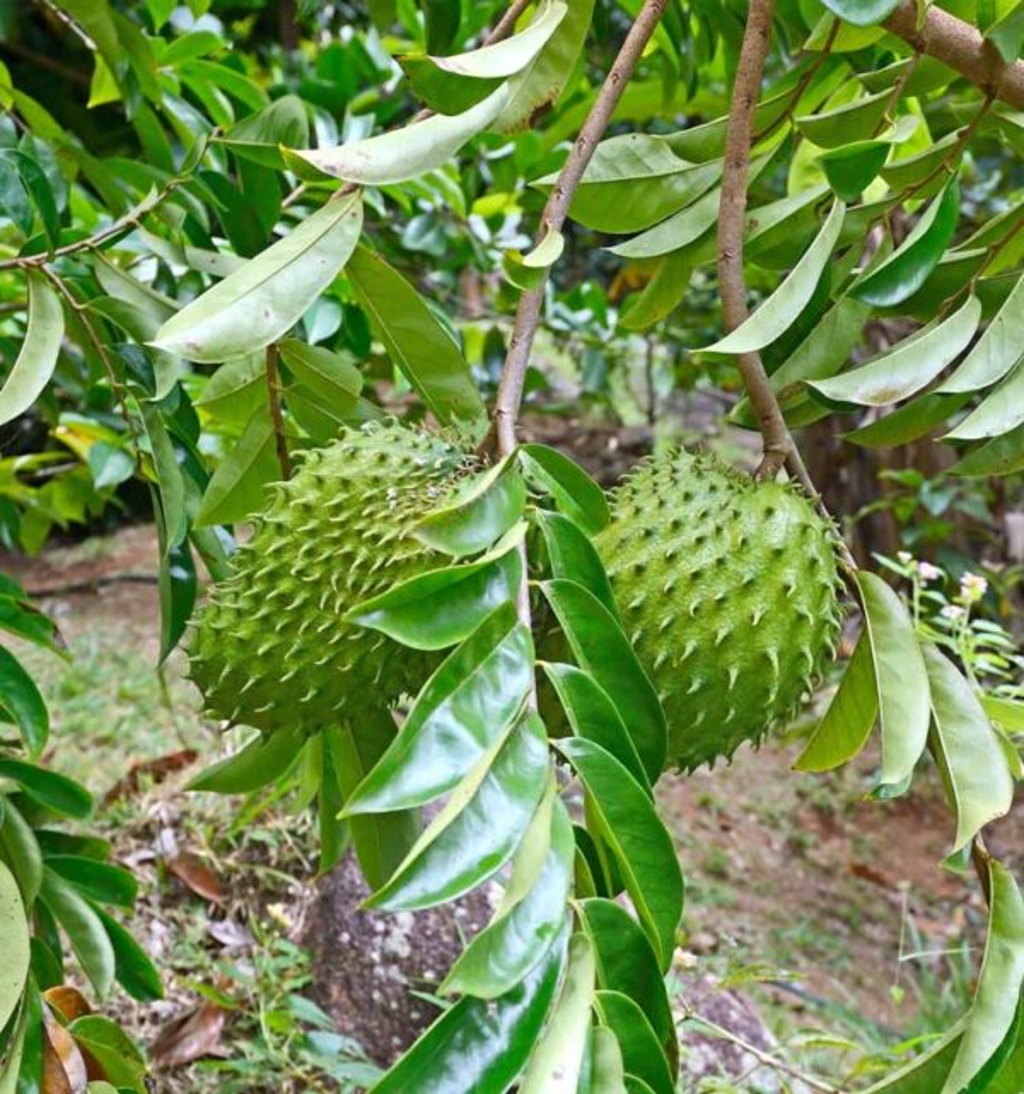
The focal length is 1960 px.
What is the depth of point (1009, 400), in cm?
108.7
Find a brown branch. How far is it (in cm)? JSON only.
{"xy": [277, 410], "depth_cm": 127.8}
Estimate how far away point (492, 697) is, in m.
0.892
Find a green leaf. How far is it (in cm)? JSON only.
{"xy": [632, 840], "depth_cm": 91.9}
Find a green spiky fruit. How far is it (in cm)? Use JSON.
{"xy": [721, 598], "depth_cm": 114.7}
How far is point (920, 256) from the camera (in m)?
1.132
